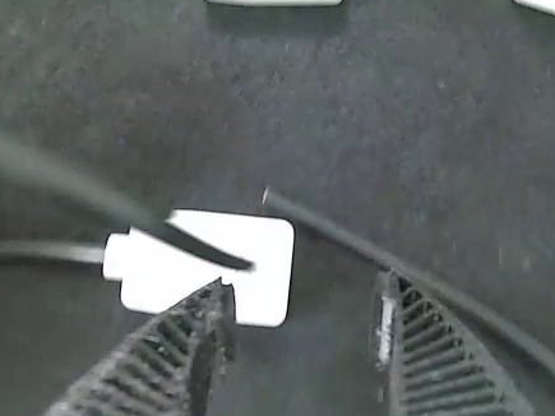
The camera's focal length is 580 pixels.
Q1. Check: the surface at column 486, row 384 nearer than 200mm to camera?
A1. yep

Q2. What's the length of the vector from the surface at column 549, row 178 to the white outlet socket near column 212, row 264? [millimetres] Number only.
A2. 118

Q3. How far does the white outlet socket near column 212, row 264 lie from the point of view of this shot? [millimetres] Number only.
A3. 178

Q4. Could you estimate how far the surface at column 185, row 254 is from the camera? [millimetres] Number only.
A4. 180

